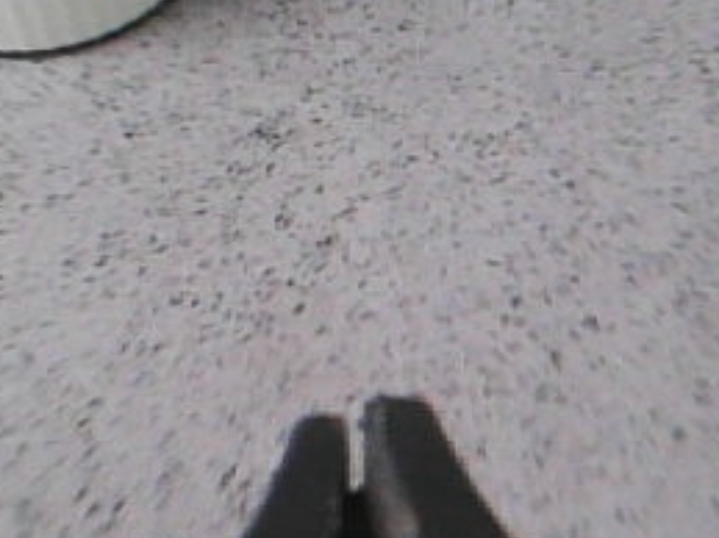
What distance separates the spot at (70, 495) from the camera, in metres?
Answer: 0.229 m
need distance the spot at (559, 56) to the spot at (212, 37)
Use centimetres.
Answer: 7.8 cm
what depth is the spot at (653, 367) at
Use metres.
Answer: 0.239 m
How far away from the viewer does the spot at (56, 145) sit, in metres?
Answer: 0.284 m
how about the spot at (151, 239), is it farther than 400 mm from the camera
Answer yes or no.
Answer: no
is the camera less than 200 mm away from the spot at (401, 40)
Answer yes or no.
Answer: no
